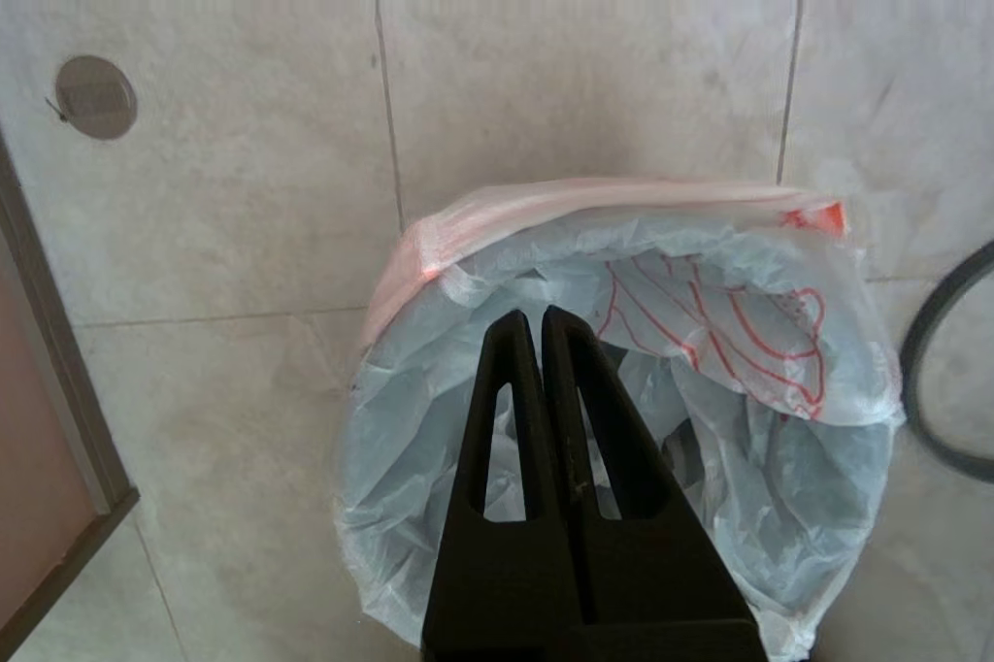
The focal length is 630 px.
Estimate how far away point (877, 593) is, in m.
0.674
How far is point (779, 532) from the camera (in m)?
0.313
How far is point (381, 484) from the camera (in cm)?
30.1
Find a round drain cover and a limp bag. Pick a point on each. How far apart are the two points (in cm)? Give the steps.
Round drain cover: at (98, 105), depth ~ 48.3 cm
Limp bag: at (706, 270), depth ~ 26.8 cm
Gap across the image ~ 42.2 cm
Depth gap = 48.3 - 26.8 = 21.5 cm
Straight-line distance = sqrt(gap across the image**2 + depth gap**2) = sqrt(42.2**2 + 21.5**2) = 47.4 cm
